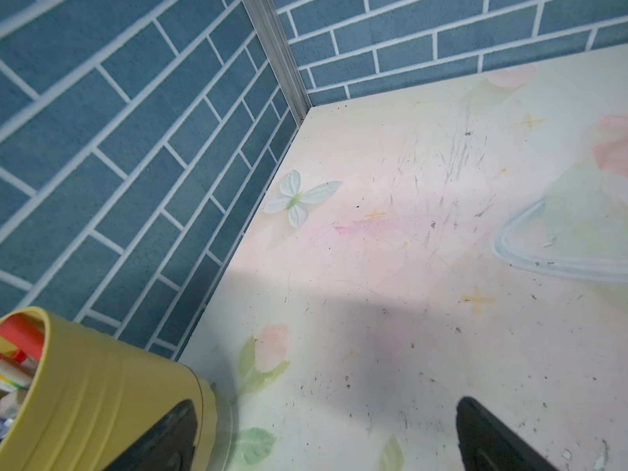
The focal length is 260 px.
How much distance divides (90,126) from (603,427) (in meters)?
0.479

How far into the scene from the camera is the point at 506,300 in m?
0.206

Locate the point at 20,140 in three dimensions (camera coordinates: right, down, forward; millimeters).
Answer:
(-251, -77, 245)

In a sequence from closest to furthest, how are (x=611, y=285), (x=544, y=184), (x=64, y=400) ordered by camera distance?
(x=64, y=400) → (x=611, y=285) → (x=544, y=184)

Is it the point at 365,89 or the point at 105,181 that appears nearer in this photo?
the point at 105,181

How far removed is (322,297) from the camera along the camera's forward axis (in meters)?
0.272

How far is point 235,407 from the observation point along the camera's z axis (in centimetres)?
23.8

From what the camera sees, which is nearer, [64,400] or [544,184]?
[64,400]

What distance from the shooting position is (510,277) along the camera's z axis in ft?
0.706

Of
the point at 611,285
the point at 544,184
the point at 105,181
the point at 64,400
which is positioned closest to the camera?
the point at 64,400

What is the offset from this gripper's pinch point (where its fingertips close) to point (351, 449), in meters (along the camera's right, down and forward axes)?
(0.024, 0.093, 0.096)

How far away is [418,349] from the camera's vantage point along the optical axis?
0.687 feet

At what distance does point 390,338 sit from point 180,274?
0.299m

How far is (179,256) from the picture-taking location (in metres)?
0.379

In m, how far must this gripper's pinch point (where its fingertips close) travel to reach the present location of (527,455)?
0.058

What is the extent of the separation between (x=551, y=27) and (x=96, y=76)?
0.538 m

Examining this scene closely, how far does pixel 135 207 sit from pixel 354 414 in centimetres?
31.9

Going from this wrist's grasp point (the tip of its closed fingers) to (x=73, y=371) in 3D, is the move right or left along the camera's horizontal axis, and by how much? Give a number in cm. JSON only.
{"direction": "left", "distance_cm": 13.9}

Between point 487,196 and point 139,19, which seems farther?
point 139,19

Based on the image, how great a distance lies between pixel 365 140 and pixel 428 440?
0.354 metres

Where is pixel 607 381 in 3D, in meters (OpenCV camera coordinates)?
(0.191, 0.089, 0.157)

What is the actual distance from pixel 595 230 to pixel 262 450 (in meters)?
0.326

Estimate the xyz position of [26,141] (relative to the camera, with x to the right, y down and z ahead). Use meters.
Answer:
(-0.250, -0.077, 0.249)

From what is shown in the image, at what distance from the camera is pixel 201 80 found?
1.327ft

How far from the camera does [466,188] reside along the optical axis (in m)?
0.284

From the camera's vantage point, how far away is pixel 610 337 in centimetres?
16.9

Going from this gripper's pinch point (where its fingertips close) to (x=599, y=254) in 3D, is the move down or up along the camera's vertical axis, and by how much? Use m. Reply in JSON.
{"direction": "up", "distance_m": 0.042}
